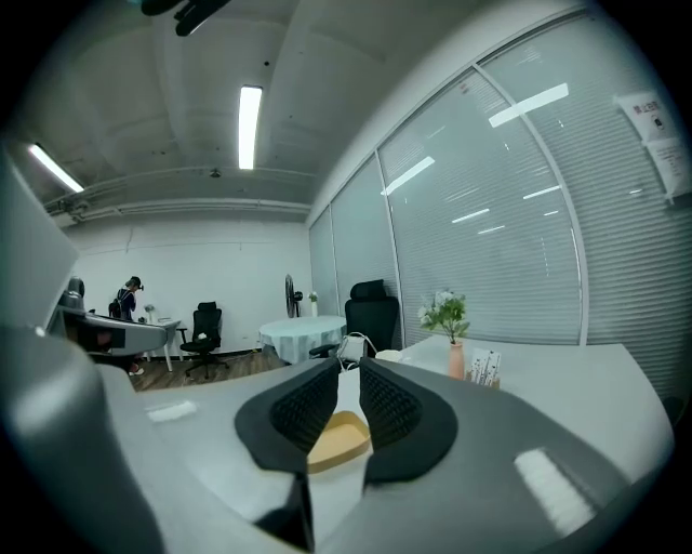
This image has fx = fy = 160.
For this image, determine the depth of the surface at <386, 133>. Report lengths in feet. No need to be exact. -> Roughly 4 feet
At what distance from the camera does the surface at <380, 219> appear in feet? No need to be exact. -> Roughly 5 feet
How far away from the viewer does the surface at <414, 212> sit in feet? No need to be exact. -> Roughly 3 feet
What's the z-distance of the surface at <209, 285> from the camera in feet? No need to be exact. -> Roughly 8 feet
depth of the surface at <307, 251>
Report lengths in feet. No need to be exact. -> Roughly 11 feet
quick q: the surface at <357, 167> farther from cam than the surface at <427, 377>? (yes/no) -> Yes
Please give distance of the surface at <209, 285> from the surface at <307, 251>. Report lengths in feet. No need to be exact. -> Roughly 7 feet
